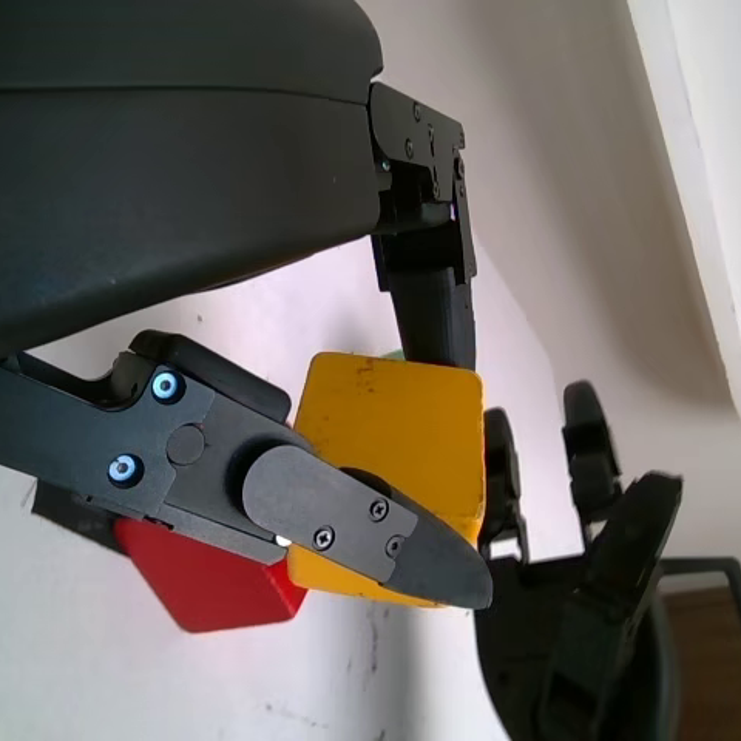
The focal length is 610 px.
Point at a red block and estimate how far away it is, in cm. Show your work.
Position in the image: (210, 587)
Edges: (138, 568), (294, 612)
Apparent size = sqrt((294 - 138)^2 + (612 - 568)^2) = 162 px
True size: about 5.4 cm
Depth = focal length * true size / apparent size = 610 * 5.4 / 162 = 20.3 cm
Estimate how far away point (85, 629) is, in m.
0.179
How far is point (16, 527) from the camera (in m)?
0.169
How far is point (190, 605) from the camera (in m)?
0.200
